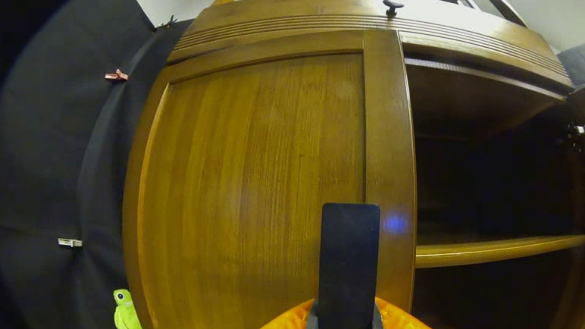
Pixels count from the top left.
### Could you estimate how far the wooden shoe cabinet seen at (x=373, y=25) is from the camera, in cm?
~22.7 cm.

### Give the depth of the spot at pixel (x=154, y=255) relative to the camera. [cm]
~19.5 cm.

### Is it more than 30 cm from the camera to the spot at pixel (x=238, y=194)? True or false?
False.

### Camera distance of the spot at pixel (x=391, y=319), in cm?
~9.0 cm.

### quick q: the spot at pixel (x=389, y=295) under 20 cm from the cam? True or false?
True.

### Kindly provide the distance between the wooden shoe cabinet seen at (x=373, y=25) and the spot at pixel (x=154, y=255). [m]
~0.359 m.

